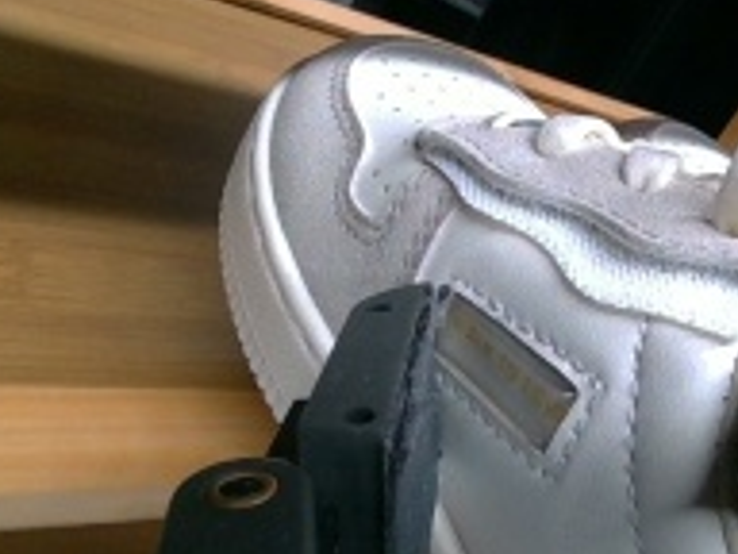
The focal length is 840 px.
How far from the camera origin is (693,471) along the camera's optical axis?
8.5 centimetres

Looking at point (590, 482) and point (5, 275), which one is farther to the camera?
point (5, 275)

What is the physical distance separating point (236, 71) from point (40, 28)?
0.055 meters

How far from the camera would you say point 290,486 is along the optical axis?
7.0 cm

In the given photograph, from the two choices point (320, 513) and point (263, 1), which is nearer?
point (320, 513)

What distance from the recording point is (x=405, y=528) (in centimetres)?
8.1

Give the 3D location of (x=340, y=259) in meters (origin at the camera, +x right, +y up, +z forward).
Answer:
(-0.004, 0.003, 0.130)

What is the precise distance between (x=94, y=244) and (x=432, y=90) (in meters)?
0.077

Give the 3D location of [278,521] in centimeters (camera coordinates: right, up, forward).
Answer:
(-0.7, -1.9, 6.6)

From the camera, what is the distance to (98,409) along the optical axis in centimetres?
14.8

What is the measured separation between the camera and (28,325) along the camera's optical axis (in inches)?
6.29

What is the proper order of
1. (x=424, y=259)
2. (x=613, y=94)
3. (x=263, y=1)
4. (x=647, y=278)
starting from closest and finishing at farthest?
1. (x=647, y=278)
2. (x=424, y=259)
3. (x=263, y=1)
4. (x=613, y=94)

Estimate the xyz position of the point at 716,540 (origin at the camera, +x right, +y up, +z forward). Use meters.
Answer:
(0.036, -0.027, 0.081)

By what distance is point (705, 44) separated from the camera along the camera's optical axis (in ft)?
4.500

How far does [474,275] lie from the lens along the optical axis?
0.359 ft

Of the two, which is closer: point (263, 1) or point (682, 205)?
point (682, 205)

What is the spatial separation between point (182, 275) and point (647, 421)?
0.402 ft

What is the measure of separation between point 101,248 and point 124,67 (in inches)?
3.16

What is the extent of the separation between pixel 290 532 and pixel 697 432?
1.84 inches

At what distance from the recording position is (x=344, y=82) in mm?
154

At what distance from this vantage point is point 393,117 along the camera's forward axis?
0.149m

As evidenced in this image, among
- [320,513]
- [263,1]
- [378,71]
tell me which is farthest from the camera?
[263,1]

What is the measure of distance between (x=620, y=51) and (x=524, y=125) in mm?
1427
